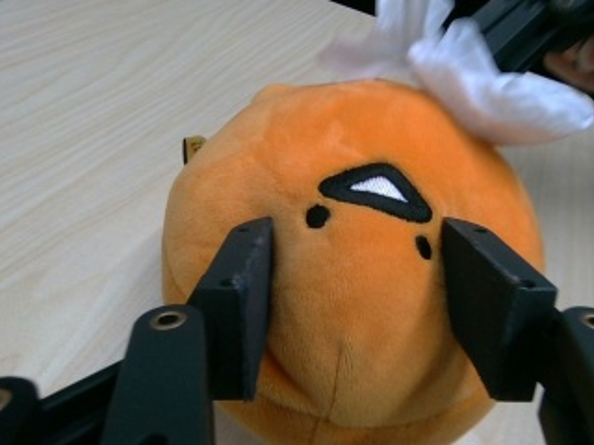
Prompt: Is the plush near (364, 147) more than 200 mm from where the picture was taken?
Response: No.

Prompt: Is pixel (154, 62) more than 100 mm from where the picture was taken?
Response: Yes.

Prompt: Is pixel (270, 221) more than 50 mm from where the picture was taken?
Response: Yes.

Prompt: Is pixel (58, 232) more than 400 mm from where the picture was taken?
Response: No.

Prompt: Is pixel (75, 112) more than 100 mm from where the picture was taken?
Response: Yes.

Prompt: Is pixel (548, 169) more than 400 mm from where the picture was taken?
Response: No.

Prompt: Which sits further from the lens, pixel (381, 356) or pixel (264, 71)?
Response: Pixel (264, 71).

